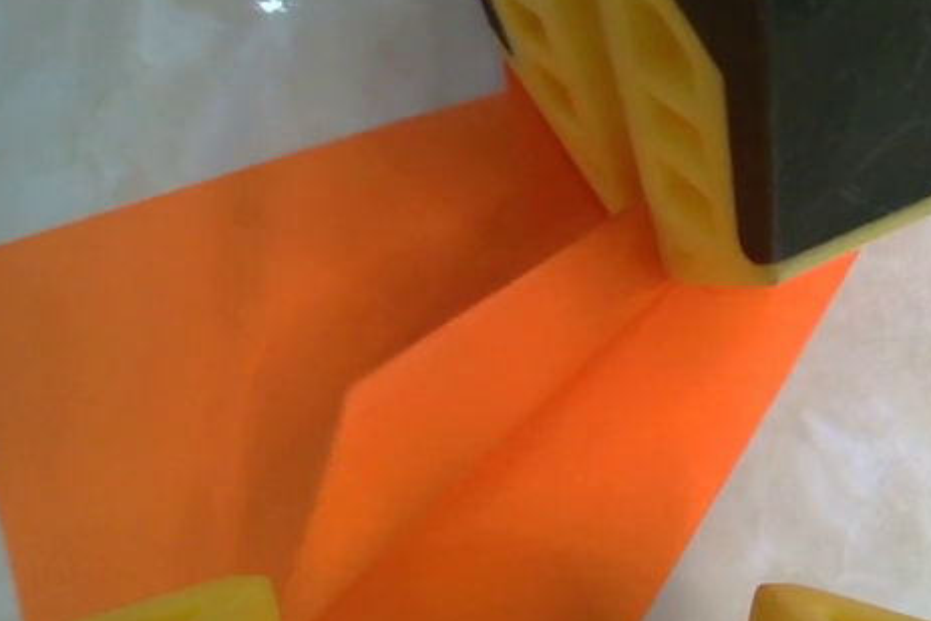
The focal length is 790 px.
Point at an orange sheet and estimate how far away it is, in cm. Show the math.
Location: (475, 491)
Edges: (10, 554), (824, 308)
Size in pixels = √((824 − 10)² + (554 − 308)²) = 850 px
Physical size ≈ 13.9 cm
Depth = focal length × physical size ÷ size in pixels = 790 × 13.9 ÷ 850 = 12.9 cm
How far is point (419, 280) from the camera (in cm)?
13.1
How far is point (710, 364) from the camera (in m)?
0.126
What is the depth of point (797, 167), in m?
0.061
